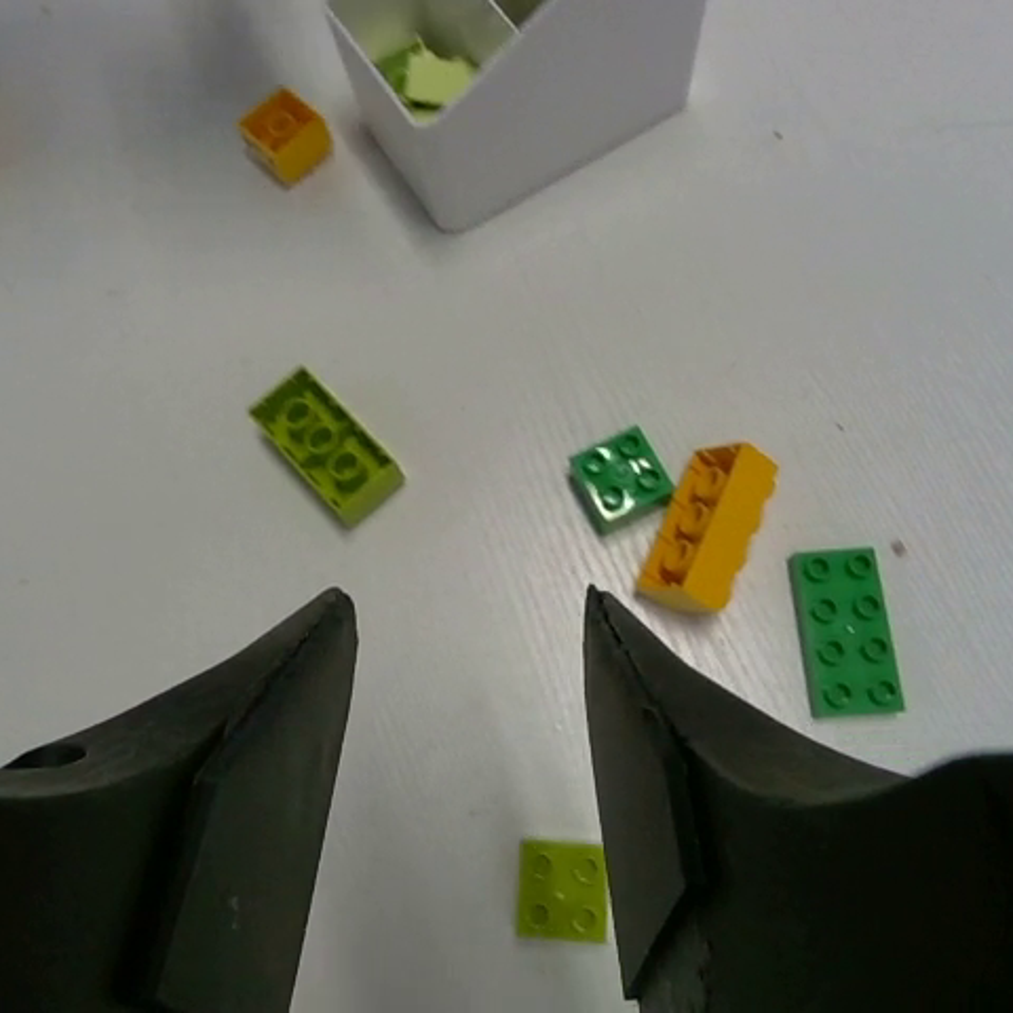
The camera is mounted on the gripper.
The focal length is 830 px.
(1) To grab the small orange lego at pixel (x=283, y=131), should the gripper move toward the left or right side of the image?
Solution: left
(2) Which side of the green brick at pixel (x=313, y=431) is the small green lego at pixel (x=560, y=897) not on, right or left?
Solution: left
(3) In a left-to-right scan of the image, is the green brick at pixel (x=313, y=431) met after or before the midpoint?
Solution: before
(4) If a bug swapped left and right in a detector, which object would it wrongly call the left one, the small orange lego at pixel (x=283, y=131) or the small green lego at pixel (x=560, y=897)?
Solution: the small green lego
